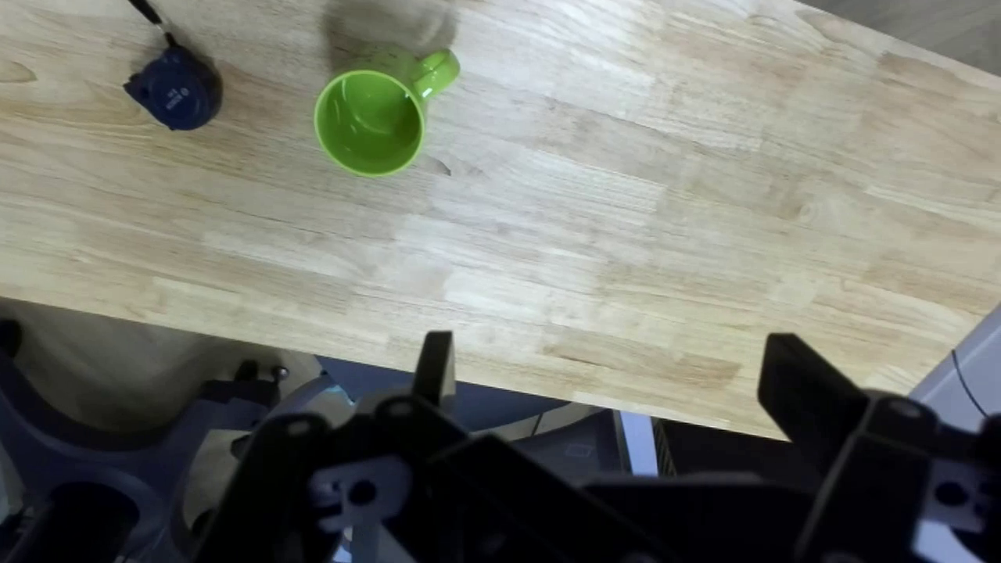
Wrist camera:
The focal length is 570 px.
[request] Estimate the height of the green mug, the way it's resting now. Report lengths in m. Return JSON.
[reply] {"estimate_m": 0.095}
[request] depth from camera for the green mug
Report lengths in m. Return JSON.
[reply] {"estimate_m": 0.528}
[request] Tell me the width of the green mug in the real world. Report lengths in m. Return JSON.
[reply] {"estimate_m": 0.091}
